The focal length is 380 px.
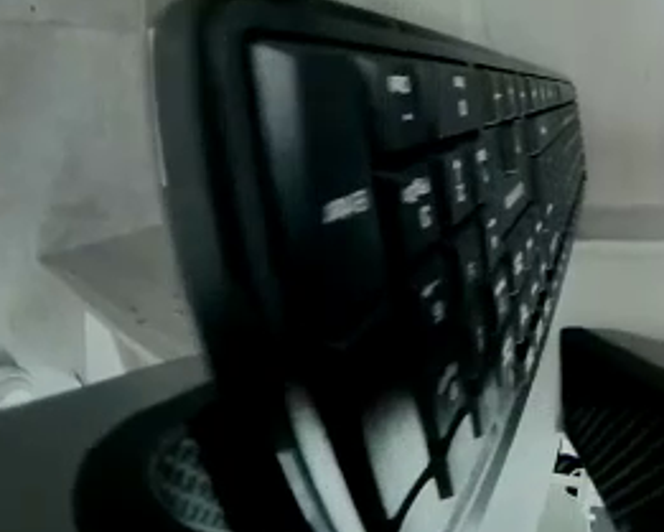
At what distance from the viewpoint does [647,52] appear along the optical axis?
293 millimetres

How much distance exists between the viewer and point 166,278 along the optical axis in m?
0.489

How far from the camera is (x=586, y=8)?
315 millimetres

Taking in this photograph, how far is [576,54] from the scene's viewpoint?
0.347 meters

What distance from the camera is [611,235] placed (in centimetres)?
31.4

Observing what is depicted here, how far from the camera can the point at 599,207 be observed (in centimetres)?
39.7

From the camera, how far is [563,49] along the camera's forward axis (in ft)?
1.161

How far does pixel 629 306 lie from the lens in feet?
1.391

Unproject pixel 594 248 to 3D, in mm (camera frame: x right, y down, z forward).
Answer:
(247, -5, 316)

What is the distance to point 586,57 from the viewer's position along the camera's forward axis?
34.1cm
